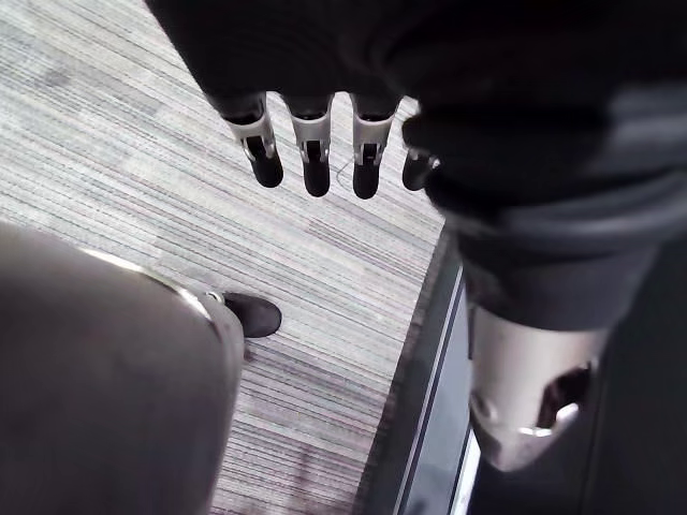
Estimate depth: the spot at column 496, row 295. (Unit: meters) Depth: 0.077 meters.
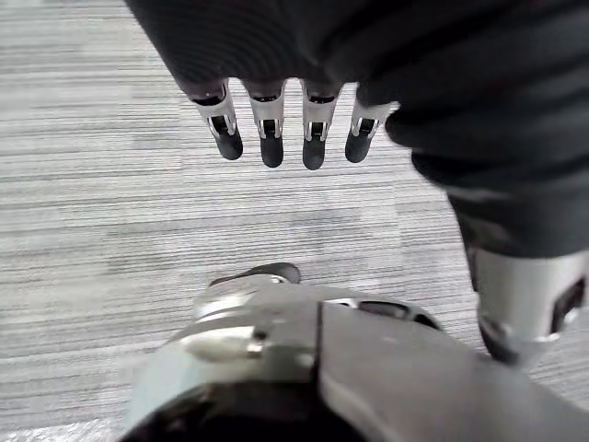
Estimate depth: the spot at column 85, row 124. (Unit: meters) Depth: 0.545 meters.
